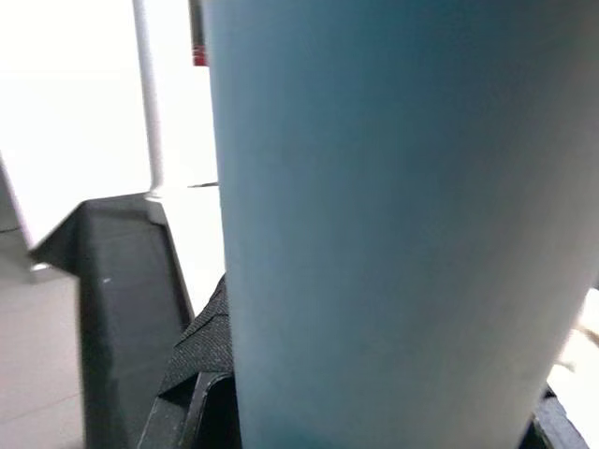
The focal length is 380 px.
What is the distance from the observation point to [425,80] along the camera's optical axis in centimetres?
3.9

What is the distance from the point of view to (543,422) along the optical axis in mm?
66

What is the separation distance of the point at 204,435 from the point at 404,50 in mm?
62

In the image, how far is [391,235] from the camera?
0.046 meters

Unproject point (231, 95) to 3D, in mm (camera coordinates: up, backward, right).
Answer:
(16, -49, -9)

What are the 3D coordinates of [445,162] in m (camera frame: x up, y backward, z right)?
(0.006, -0.042, 0.016)

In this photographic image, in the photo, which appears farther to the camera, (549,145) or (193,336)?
(193,336)

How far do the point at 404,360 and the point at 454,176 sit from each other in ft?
0.089

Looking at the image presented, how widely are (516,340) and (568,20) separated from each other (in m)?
0.040

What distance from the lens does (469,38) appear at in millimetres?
37

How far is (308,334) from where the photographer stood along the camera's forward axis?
54 millimetres

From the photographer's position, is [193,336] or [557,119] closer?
[557,119]

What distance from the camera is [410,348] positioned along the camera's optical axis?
0.052 meters

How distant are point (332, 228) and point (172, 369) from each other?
1.60 inches

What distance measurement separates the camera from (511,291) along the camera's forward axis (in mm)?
48

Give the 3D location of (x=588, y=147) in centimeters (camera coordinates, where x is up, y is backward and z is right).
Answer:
(0.8, -4.2, 3.2)

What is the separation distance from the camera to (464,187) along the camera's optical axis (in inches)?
1.68

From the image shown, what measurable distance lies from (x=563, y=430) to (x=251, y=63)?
77 mm

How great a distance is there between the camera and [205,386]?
2.43 inches
